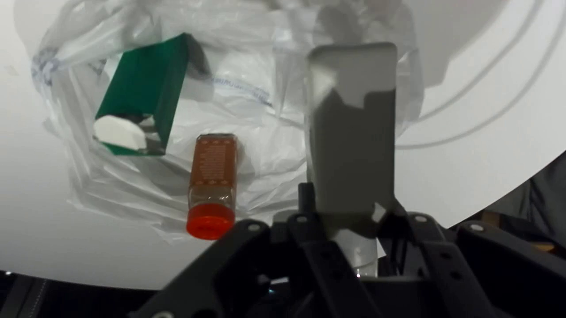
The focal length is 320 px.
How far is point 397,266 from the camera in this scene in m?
0.14

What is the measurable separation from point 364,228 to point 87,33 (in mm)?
203

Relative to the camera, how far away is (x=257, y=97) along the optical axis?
0.31 metres

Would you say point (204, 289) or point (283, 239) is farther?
point (283, 239)

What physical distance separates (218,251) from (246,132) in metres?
0.26

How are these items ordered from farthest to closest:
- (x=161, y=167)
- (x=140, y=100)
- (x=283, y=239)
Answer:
(x=161, y=167), (x=140, y=100), (x=283, y=239)

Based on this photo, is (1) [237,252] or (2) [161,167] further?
(2) [161,167]

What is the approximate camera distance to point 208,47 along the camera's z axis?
0.27 meters

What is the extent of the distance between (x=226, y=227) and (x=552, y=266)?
244 millimetres

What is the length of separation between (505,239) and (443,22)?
228mm

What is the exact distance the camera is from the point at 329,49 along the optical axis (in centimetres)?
11.5

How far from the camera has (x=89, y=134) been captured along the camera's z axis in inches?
11.43

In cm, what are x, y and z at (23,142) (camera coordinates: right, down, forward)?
(-28.7, -2.0, 35.8)

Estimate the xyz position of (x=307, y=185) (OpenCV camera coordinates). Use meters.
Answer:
(0.012, 0.013, 0.163)

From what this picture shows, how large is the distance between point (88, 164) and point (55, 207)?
23.0 cm

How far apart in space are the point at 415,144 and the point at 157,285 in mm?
619

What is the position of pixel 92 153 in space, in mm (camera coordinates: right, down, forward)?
(-178, -6, 302)

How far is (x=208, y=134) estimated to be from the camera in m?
0.35

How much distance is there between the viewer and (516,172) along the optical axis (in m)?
0.45

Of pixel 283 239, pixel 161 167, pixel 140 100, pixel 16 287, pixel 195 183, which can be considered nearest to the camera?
pixel 283 239

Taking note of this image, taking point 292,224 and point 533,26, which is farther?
point 533,26

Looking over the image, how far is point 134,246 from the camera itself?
56.3cm

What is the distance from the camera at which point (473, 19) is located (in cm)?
27.6
